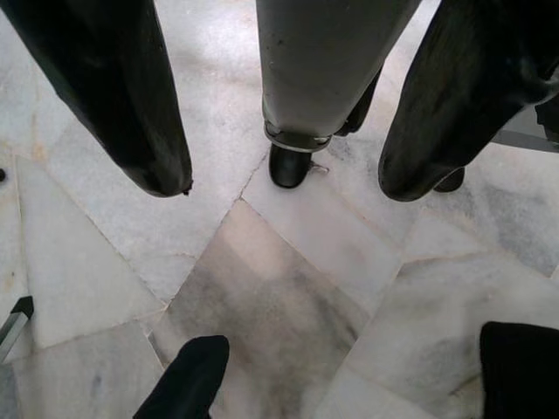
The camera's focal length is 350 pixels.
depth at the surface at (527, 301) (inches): 24.1
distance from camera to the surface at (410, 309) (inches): 24.0
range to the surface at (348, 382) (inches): 23.8
